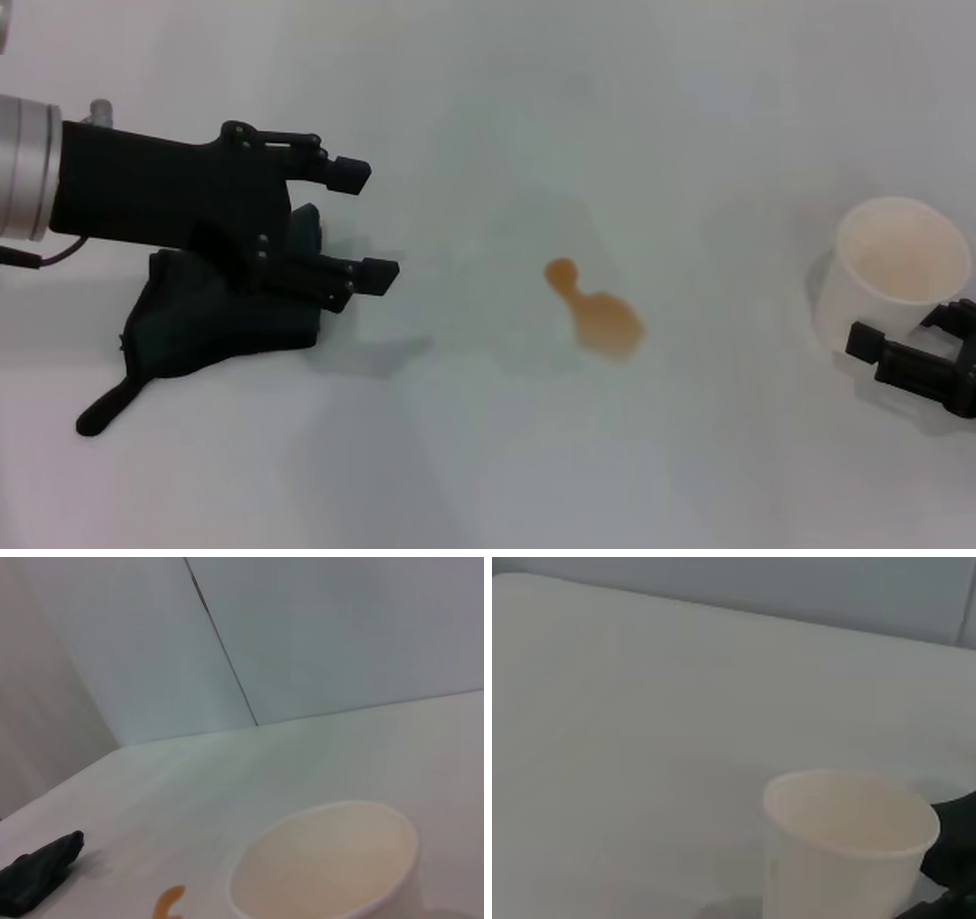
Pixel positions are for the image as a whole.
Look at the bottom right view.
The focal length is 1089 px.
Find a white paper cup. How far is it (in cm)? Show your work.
Position in the image: (846, 883)
Endpoints: (763, 885), (912, 888)
Size in the image = √((912 − 763)² + (888 − 885)²) = 149 px
True size ≈ 6.1 cm
Distance = focal length × true size / size in the image = 1089 × 6.1 / 149 = 44.6 cm
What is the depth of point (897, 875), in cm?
44.1
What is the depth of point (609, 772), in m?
0.651
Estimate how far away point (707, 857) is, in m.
0.577
